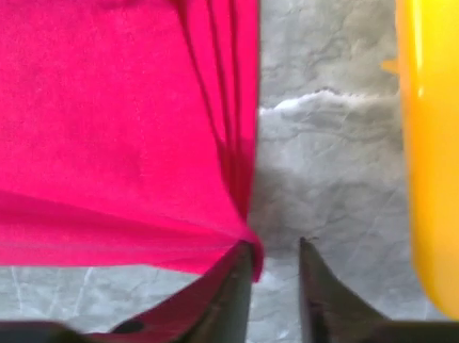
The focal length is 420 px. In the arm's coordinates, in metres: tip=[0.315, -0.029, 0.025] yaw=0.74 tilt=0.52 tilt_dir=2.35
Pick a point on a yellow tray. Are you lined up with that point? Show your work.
Yellow tray: pixel (430, 159)
Spot straight below the gripper: (276, 232)
Offset right in the picture ≈ 0.037 m
Offset up in the picture ≈ 0.046 m
Picture right, in the arm's axes = (cos(yaw), sin(yaw)) = (cos(0.74), sin(0.74)) = (0.738, 0.674)
Picture up, in the arm's axes = (-sin(yaw), cos(yaw)) = (-0.674, 0.738)
Move = offset right × picture right + offset up × picture up = 0.037 × (0.738, 0.674) + 0.046 × (-0.674, 0.738) = (-0.004, 0.059) m
Target = tip + move = (0.315, -0.029) + (-0.004, 0.059) = (0.311, 0.030) m
Length of the move = √((-0.004)² + 0.059²) = 0.059 m
Lined up (within 0.02 m)? 0.059 ≥ 0.02, so no
